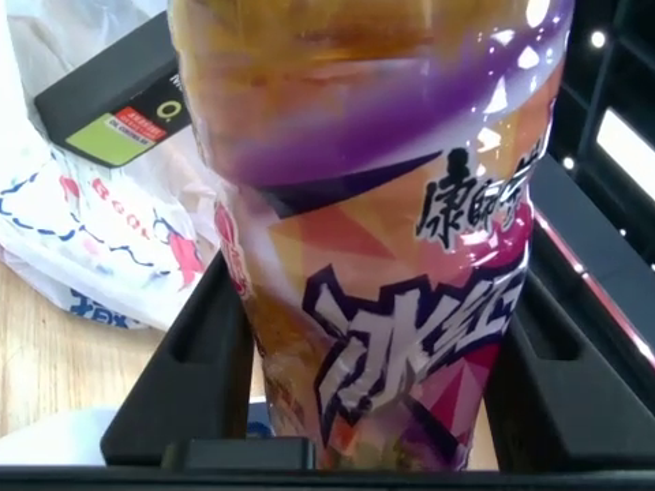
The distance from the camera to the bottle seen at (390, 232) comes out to 2.5 inches.
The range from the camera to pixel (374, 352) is 2.9 inches.
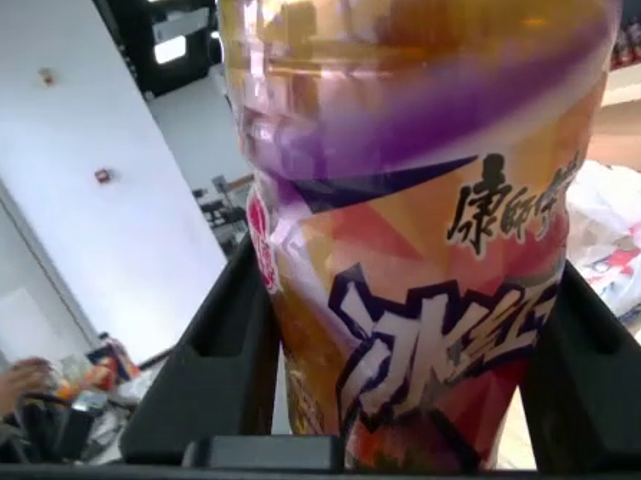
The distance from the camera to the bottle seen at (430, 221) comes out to 2.5 inches.
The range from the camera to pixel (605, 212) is 21.9 inches.
